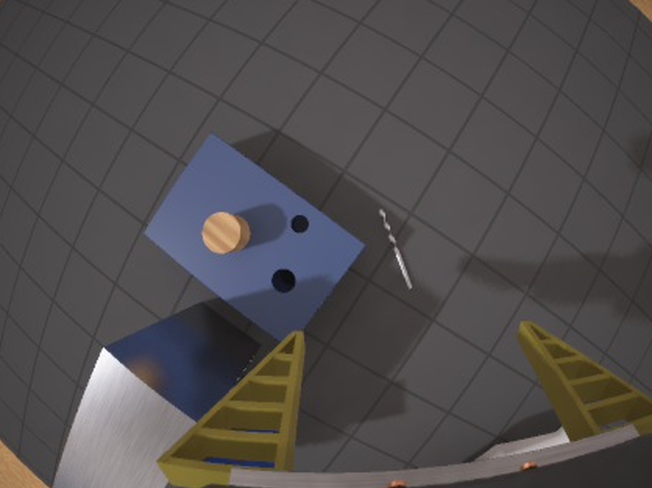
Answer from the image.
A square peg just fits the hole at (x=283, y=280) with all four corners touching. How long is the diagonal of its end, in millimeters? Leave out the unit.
13

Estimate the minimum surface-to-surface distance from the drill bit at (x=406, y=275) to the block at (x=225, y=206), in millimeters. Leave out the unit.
17

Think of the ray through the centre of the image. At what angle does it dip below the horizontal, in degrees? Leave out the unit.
88

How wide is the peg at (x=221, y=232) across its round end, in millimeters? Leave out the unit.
21

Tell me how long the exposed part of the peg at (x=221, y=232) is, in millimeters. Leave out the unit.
20

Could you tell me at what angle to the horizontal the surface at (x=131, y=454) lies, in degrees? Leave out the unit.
0

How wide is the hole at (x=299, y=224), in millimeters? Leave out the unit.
10

